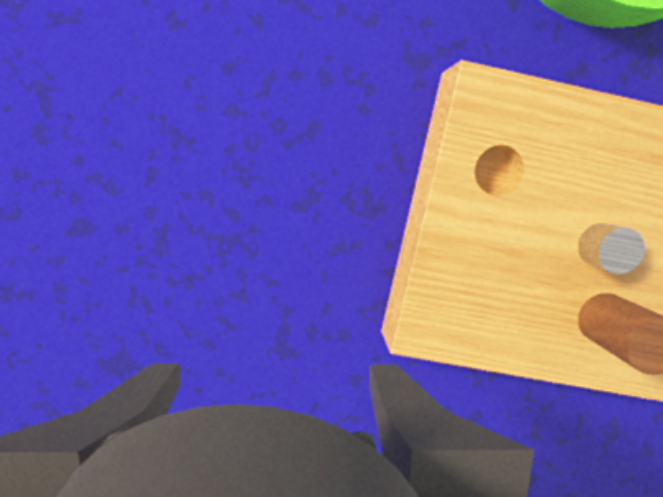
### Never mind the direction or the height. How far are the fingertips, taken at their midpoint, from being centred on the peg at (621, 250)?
approximately 5 inches

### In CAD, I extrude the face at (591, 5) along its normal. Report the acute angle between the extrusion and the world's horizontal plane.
approximately 0°

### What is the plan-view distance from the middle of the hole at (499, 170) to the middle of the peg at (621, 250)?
approximately 2 inches

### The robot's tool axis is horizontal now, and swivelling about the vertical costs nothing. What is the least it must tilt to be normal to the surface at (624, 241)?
approximately 90°

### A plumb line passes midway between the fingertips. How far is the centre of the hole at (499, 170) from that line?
approximately 4 inches

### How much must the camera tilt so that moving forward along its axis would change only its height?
approximately 11°

